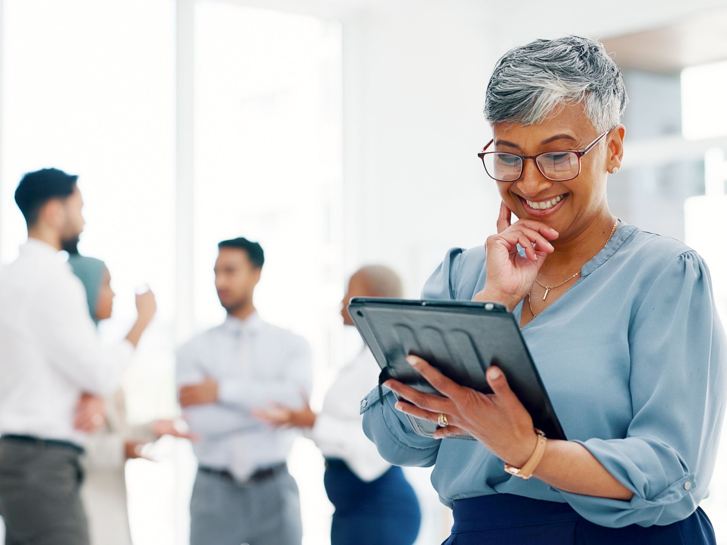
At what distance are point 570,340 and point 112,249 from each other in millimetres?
4190

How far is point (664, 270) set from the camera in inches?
47.1

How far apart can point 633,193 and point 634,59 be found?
84 cm

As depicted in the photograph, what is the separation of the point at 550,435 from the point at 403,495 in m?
2.48

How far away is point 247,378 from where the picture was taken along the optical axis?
12.9 feet

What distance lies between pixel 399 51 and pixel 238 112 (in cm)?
119

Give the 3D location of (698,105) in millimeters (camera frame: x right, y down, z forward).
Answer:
(2003, -998, 5468)

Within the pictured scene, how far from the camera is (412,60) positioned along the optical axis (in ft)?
20.1

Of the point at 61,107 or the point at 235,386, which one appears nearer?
the point at 235,386

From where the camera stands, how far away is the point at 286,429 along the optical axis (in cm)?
374

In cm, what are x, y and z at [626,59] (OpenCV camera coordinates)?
(169, -136, 586)

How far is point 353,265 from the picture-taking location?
6.08 m

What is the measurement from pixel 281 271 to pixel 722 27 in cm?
302

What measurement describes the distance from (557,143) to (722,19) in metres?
4.66

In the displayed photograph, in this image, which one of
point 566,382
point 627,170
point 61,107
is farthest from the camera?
point 627,170

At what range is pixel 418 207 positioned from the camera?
612cm

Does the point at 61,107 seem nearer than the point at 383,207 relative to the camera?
Yes

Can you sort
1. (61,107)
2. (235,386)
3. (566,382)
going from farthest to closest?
(61,107) → (235,386) → (566,382)

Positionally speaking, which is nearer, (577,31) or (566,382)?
(566,382)

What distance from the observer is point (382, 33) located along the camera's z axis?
6085mm

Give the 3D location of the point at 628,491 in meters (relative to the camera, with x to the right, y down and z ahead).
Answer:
(0.31, 0.26, 1.08)

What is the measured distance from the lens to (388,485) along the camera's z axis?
3.49 m

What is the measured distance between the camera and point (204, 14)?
5562 millimetres
